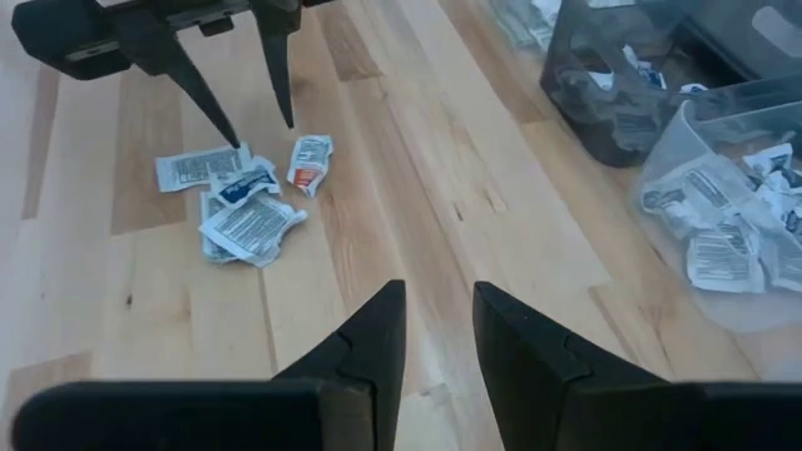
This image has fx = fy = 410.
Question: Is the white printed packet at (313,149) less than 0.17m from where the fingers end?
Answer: No.

